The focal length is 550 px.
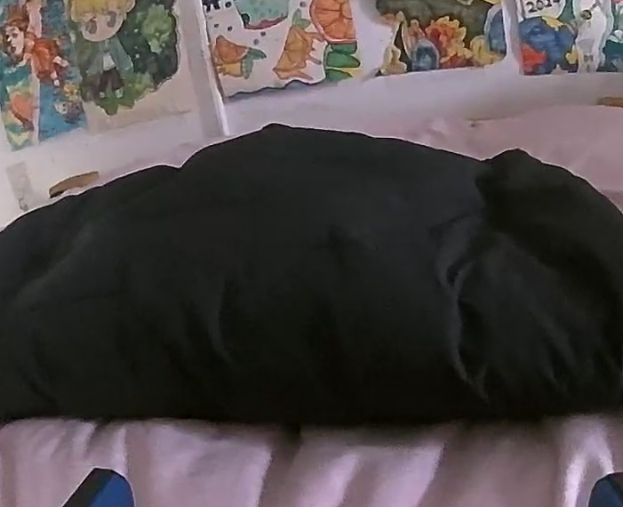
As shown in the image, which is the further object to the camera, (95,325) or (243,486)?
(95,325)

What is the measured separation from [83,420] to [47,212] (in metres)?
0.237

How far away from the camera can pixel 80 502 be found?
0.092 meters

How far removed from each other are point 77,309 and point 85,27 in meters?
0.926

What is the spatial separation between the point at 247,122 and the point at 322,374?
83.7 cm

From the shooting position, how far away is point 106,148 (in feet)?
3.553

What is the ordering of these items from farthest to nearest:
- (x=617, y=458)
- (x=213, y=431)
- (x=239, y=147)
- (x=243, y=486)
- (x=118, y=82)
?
1. (x=118, y=82)
2. (x=239, y=147)
3. (x=213, y=431)
4. (x=243, y=486)
5. (x=617, y=458)

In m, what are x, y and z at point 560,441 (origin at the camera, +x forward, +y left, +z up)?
(0.204, -0.104, -0.078)

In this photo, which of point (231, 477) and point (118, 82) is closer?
point (231, 477)

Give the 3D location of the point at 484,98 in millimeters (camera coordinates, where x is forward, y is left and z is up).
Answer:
(906, -298, 279)

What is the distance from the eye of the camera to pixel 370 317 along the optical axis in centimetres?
22.6

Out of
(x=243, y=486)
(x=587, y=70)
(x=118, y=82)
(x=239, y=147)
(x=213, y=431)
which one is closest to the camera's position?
(x=243, y=486)

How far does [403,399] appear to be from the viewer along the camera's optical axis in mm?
224

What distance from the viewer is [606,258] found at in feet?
0.726

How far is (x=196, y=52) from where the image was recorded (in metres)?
0.967

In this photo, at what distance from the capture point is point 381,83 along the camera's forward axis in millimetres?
933

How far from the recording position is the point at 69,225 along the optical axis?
393mm

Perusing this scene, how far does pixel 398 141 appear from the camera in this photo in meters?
0.375

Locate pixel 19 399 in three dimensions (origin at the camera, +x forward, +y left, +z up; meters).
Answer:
(0.289, 0.179, -0.083)

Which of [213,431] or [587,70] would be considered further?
[587,70]

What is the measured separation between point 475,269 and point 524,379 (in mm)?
57

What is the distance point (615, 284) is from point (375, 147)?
0.640 feet

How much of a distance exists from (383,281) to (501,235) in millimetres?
81
